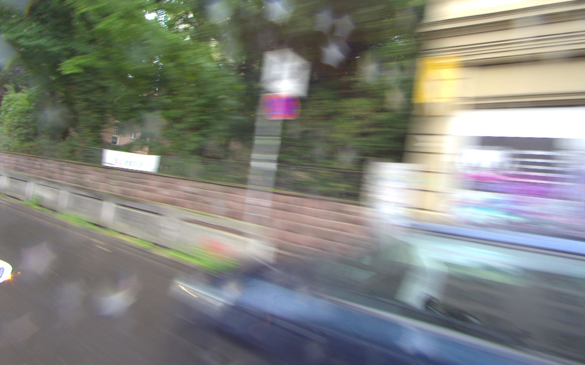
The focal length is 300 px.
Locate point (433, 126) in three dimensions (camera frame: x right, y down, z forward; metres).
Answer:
(2.43, -1.08, 5.25)

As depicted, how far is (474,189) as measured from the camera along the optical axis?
16.7 feet

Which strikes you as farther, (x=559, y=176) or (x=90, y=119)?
(x=90, y=119)

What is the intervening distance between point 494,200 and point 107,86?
43.2 ft

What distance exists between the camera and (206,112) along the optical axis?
29.8 feet

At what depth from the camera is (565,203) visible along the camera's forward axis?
175 inches

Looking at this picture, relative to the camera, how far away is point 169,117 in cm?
1048

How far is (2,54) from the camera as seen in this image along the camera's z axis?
957 centimetres

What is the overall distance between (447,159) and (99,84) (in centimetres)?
1238

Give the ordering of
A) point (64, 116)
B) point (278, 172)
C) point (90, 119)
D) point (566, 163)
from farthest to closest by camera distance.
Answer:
point (64, 116) → point (90, 119) → point (278, 172) → point (566, 163)

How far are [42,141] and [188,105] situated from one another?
10.2m

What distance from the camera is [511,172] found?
4825mm

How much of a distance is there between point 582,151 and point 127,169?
11.0 m

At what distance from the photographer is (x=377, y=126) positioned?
6.33 meters

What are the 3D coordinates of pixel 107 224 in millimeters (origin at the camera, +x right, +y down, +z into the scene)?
(-4129, 733, 6664)

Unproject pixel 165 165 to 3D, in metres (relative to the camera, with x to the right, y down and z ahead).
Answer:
(-4.08, -0.78, 9.58)

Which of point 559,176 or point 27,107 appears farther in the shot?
point 27,107

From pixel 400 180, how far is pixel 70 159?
1386 cm

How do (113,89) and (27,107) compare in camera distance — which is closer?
(113,89)

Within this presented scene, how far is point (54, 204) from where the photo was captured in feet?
26.3

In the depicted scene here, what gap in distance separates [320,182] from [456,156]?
9.01ft

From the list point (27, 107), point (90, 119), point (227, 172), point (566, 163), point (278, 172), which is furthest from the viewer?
point (27, 107)

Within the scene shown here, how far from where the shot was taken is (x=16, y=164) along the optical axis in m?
14.5
